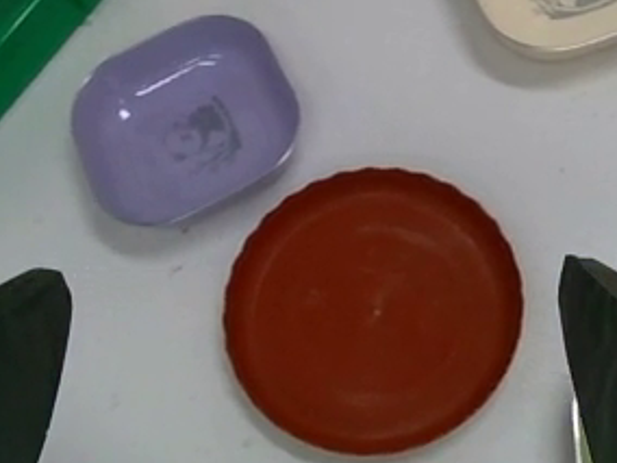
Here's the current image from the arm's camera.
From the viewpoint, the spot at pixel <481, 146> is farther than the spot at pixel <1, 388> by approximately 418 mm.
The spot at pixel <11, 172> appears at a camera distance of 607 mm.
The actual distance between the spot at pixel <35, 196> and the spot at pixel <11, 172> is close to 30 mm.
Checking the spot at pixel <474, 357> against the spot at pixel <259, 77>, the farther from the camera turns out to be the spot at pixel <259, 77>.
